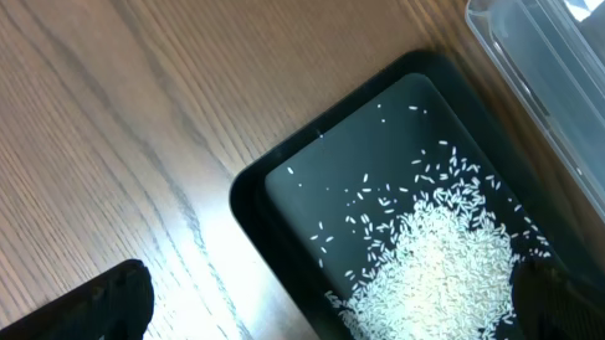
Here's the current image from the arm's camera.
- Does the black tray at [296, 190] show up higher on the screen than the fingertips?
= yes
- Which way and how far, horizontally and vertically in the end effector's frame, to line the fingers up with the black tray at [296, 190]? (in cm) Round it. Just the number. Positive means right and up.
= (-3, -11)
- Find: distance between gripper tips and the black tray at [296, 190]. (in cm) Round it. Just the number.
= 23
